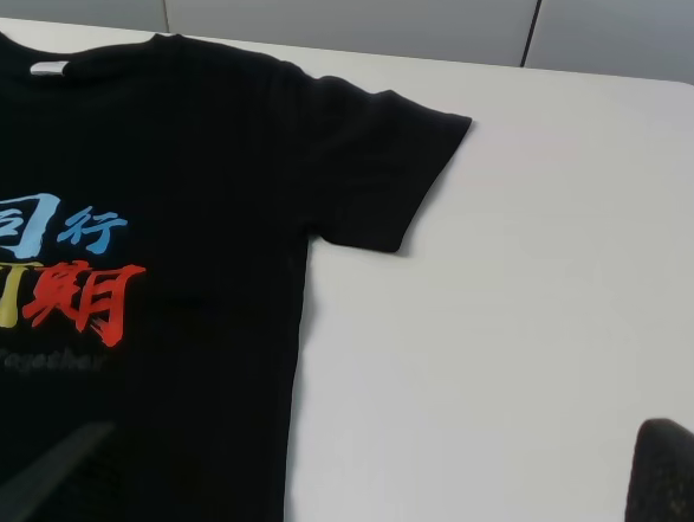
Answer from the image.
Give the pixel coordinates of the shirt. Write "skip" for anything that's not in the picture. 358,169
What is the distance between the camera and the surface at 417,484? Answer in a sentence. In this image, the depth of the surface at 417,484 is roughly 38.4 centimetres.
